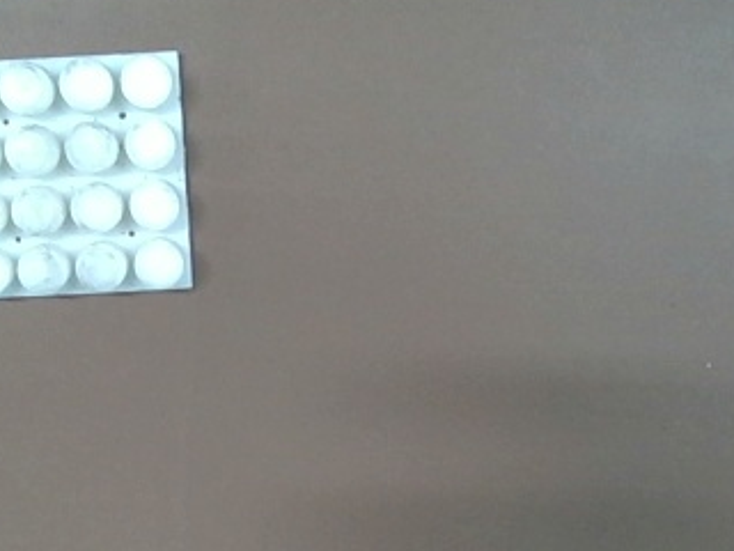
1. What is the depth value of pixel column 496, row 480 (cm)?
About 53.4 centimeters from the camera.
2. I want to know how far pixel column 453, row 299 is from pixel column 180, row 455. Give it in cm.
About 18.2 centimeters apart.
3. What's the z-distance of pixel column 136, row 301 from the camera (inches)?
Maybe 19.4 inches.
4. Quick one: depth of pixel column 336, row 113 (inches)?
Roughly 19.5 inches.
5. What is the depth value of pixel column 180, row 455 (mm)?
Pixel column 180, row 455 sits about 508 millimeters away.
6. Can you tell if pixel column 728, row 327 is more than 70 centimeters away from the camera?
No.
